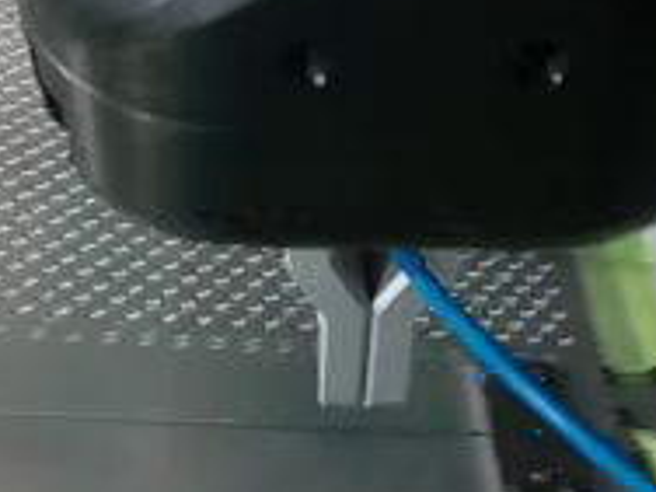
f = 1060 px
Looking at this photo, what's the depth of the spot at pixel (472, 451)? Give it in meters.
Roughly 0.570 m.

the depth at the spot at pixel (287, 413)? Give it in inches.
Roughly 22.2 in.

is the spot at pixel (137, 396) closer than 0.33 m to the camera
No.

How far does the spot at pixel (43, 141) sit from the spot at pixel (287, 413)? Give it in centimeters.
Roughly 25.2 cm.

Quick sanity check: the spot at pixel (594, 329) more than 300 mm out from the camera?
Yes.

